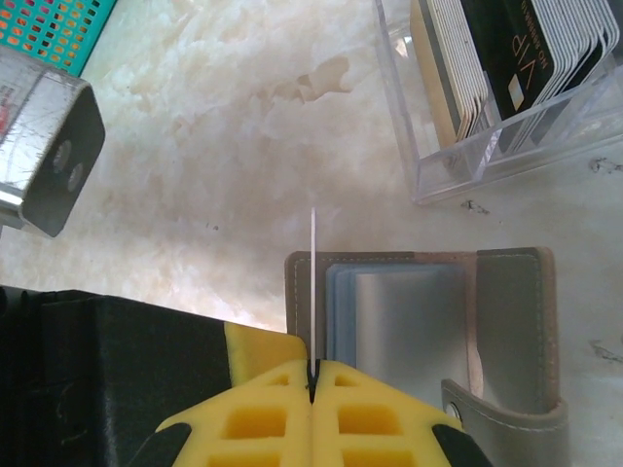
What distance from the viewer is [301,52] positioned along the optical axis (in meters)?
0.262

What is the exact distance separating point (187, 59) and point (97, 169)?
0.157 meters

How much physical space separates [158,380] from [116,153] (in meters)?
0.348

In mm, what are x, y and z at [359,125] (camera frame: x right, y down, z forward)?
(28, -66, 227)

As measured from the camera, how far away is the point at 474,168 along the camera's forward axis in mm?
174

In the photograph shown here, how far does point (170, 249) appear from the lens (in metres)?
0.311

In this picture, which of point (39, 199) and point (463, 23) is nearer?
point (39, 199)

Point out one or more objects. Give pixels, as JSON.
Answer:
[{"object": "card holder", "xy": [506, 321]}, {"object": "single clear tray", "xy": [458, 171]}]

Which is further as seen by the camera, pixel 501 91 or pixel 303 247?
pixel 303 247

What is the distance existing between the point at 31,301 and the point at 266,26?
261 millimetres

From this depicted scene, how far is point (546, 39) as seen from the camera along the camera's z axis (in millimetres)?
113

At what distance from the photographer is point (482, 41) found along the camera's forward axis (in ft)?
0.456

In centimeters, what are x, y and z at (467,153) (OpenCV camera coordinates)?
(6.3, -3.4, 15.4)

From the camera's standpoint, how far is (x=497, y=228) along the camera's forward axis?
0.177 m

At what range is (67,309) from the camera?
3.65 inches

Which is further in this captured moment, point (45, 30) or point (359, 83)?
point (45, 30)

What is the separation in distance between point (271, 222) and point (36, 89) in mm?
166

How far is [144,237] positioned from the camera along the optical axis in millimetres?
334
